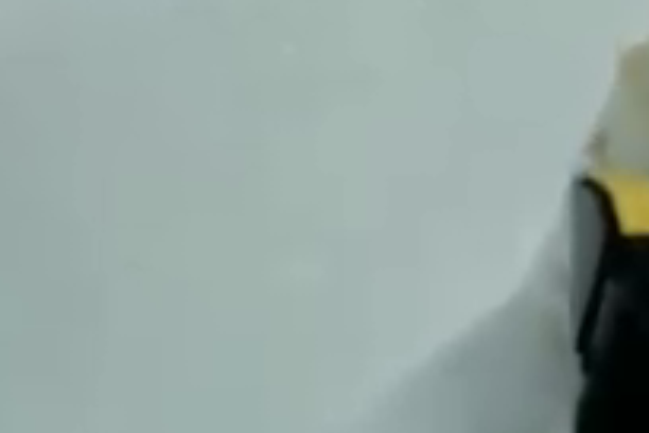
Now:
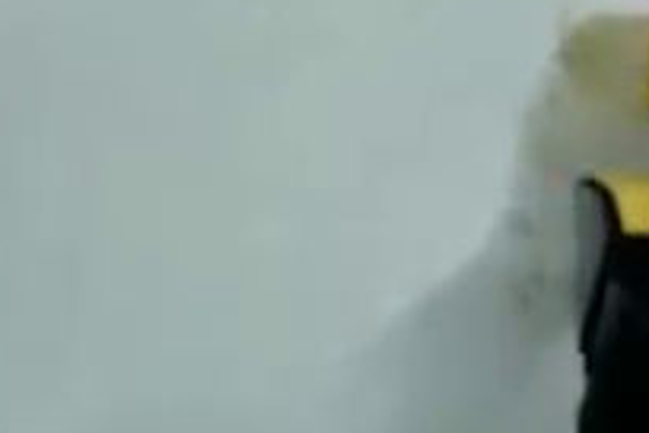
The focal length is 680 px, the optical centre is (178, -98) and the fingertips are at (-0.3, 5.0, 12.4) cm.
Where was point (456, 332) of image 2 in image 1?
[491, 372]
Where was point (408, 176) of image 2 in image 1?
[447, 221]
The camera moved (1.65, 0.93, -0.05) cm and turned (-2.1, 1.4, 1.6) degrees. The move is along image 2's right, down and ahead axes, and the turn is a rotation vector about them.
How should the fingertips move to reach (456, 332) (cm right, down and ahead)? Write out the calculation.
Same point in image 1: (491, 372)
Lens distortion: too large to triangulate
Depth by eye ≈ 21.4 cm
Right of the camera ≈ 11.1 cm
Down from the camera ≈ 17.1 cm
Offset = (right, down, depth) − fingertips = (11.1, 17.1, 21.4) − (-0.3, 5.0, 12.4) = (11.4, 12.1, 9.0) cm
Between the fingers? no
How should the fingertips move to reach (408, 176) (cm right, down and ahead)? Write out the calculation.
Same point in image 1: (447, 221)
Lens distortion: too large to triangulate
Depth by eye ≈ 29.3 cm
Right of the camera ≈ 11.0 cm
Down from the camera ≈ 13.1 cm
Offset = (right, down, depth) − fingertips = (11.0, 13.1, 29.3) − (-0.3, 5.0, 12.4) = (11.3, 8.1, 16.9) cm
Between the fingers? no
